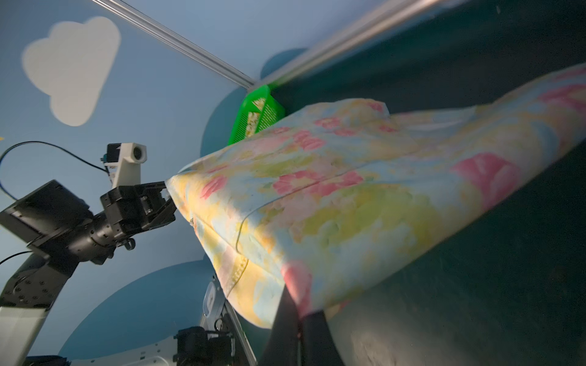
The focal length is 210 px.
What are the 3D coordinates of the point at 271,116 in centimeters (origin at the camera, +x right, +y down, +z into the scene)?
(-6.6, -17.7, 64.8)

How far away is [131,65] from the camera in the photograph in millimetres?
651

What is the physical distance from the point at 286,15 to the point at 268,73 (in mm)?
288

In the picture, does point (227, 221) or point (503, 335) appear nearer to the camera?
point (227, 221)

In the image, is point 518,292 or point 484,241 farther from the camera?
point 484,241

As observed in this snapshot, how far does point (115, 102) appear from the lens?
2.108ft

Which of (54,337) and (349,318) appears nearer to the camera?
(349,318)

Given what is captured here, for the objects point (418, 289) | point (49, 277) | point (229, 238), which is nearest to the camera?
point (229, 238)

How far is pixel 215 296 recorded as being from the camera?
68.9cm

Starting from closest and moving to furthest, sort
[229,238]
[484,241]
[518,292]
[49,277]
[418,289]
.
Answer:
[229,238], [518,292], [484,241], [418,289], [49,277]

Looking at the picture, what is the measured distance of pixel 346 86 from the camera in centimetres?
48.0

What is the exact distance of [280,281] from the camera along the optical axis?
95 mm

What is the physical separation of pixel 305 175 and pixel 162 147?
0.73 m

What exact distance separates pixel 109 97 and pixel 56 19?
8.15 inches

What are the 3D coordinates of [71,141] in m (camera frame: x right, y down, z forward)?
(-0.649, -0.097, 0.601)

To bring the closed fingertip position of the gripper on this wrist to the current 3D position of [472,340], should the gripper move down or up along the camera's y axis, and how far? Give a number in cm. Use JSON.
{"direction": "down", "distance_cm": 10.8}

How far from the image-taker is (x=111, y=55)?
626 mm

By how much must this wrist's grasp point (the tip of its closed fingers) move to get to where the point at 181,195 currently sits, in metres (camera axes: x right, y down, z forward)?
(-0.123, -0.032, 0.123)

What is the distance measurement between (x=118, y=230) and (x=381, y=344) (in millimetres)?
403

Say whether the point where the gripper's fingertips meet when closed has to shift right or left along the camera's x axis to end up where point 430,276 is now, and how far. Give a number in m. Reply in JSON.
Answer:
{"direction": "right", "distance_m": 0.167}

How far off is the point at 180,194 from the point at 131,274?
72.3 cm

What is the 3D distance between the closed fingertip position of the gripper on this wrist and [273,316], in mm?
24

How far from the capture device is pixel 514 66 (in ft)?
0.80

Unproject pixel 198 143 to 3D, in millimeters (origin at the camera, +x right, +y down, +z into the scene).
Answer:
(-356, -118, 779)

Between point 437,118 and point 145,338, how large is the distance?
1069mm

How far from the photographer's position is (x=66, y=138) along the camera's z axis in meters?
0.59

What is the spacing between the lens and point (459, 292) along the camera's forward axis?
0.23m
